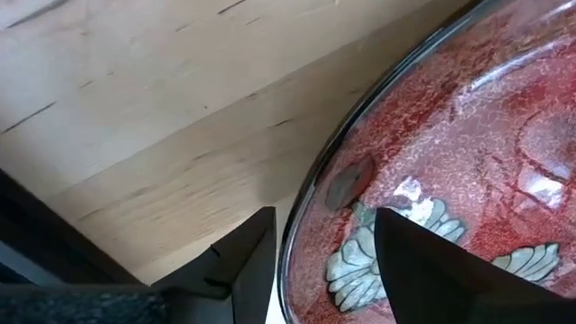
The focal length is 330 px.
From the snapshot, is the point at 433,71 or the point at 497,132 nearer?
the point at 433,71

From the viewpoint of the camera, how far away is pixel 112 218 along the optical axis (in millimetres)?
123

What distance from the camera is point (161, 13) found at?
0.092 metres

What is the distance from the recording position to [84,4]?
8.7 cm

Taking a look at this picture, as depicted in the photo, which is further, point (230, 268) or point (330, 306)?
point (330, 306)

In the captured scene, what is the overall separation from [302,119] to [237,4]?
0.042 m

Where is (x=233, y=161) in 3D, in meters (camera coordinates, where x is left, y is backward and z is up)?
(0.020, -0.121, 0.000)

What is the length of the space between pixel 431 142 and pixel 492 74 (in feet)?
0.099

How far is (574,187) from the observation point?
0.155 m

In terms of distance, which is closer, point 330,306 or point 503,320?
point 503,320

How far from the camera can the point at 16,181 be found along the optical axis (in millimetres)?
109

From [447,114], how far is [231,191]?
0.084m

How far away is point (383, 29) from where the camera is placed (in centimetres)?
10.7

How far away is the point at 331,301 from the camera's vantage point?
16.0cm

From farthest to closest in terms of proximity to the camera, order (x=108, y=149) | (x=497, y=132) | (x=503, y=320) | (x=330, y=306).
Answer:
(x=330, y=306), (x=497, y=132), (x=108, y=149), (x=503, y=320)

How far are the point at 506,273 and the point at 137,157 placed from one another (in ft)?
0.354

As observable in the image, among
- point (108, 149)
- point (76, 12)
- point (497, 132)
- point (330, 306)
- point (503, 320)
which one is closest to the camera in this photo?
point (503, 320)

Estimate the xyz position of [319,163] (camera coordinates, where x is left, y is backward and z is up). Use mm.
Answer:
(-11, -111, -1)

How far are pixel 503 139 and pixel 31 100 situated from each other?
0.545 feet

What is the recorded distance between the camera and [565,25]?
0.109 meters

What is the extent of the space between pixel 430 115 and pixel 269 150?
0.191 feet

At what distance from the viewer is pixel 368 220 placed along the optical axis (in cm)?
13.7

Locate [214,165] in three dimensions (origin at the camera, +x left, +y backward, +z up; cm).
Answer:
(2.7, -12.0, -0.1)
